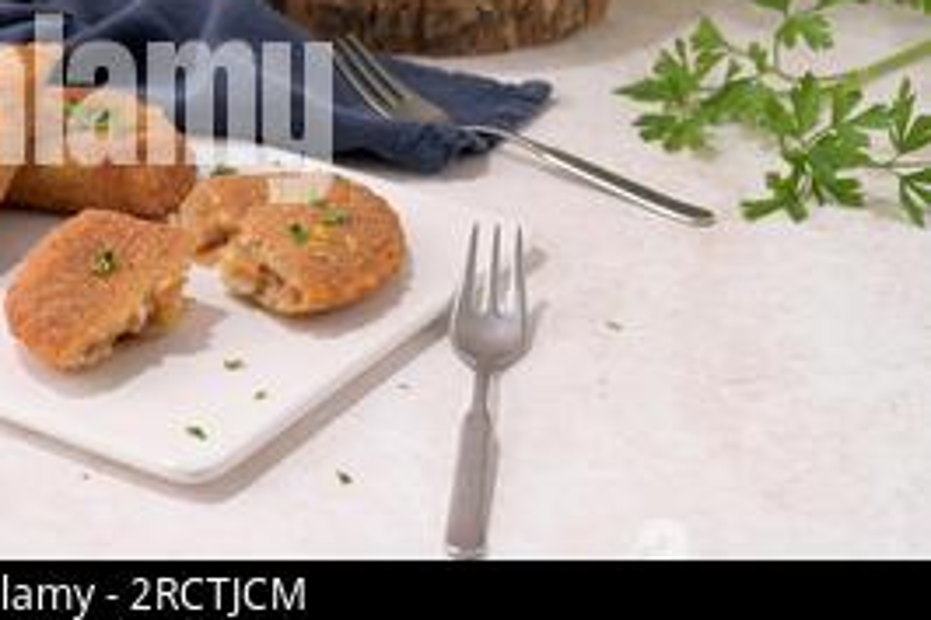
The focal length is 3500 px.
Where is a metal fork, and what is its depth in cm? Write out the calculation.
Position in the image: (551, 155)
Edge pixels: (337, 64), (712, 222)
Span in the image = sqrt((712 - 337)^2 + (222 - 64)^2) = 407 px
Real span ≈ 14.8 cm
Distance = focal length * real span / span in the image = 3500 * 14.8 / 407 = 127.3 cm
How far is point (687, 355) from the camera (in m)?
1.113
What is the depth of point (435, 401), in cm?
108.7
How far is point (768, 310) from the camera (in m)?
1.142
